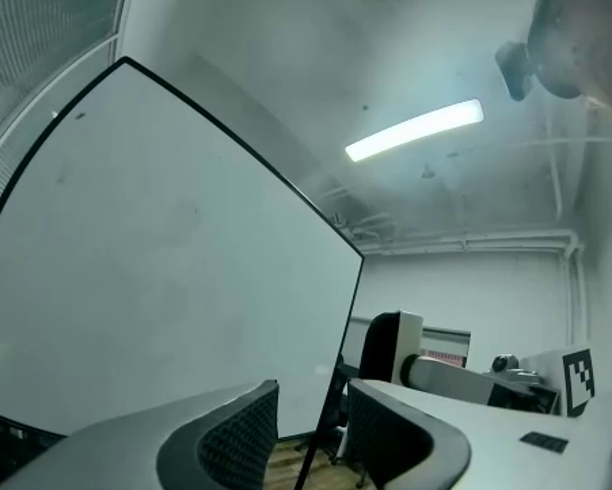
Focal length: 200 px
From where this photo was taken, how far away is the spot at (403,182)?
253 cm

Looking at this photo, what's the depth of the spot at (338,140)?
276 cm

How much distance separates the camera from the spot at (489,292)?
194 cm

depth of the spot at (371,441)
7 cm

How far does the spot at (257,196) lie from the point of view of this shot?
62 cm

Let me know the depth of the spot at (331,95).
222 cm

